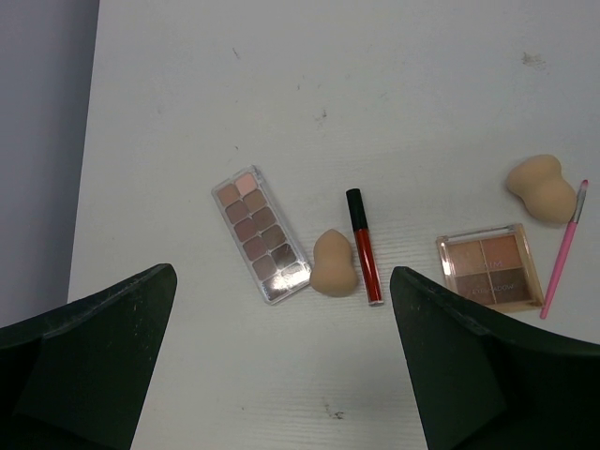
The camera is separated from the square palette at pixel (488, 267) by 29 centimeters.
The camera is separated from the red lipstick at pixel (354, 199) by 32 centimeters.
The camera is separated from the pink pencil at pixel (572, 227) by 29 centimeters.
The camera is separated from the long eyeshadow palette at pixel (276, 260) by 34 centimeters.
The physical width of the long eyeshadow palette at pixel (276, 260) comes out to 5 centimeters.
